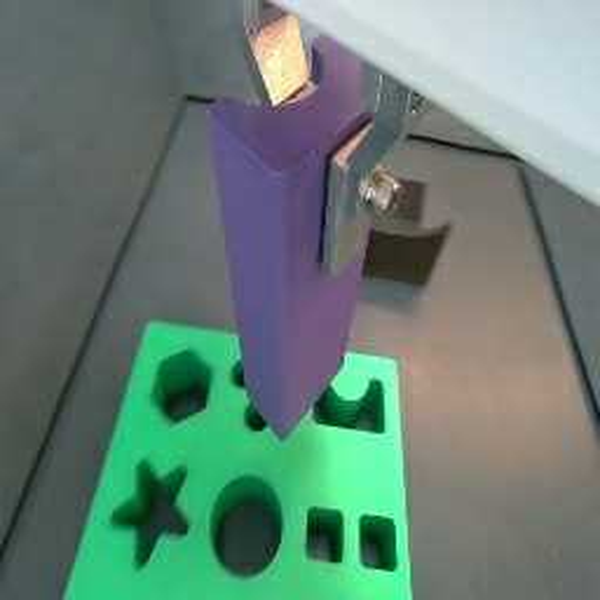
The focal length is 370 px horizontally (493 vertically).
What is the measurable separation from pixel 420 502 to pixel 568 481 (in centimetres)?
14.7

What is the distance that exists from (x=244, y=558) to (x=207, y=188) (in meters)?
0.346

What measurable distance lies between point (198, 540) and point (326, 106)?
0.762 ft

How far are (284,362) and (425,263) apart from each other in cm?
30.1

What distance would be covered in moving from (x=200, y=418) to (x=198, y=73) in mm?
479

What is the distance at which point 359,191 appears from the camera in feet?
0.385

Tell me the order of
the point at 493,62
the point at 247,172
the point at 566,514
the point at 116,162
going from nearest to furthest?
1. the point at 493,62
2. the point at 247,172
3. the point at 566,514
4. the point at 116,162

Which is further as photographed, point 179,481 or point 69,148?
point 69,148

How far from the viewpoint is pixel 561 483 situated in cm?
34.2

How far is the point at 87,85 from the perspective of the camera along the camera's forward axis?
1.221 ft

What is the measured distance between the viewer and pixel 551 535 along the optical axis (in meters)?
0.320

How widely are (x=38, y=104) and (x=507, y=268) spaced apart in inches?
20.71

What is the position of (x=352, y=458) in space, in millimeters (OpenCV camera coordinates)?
(47, 93, 291)

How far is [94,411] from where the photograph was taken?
34.2 centimetres

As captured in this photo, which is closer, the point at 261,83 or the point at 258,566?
the point at 261,83

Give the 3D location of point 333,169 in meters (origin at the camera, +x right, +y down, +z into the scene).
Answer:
(0.013, -0.031, 0.116)

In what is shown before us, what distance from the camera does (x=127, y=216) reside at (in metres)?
0.444

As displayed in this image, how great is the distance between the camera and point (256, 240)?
0.433ft

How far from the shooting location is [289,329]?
15.4 centimetres

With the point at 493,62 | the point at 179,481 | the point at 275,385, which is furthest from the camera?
the point at 179,481

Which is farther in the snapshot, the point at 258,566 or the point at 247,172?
the point at 258,566

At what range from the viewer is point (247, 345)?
0.190 meters

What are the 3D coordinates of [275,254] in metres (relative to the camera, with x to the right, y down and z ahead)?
(-0.006, -0.013, 0.128)
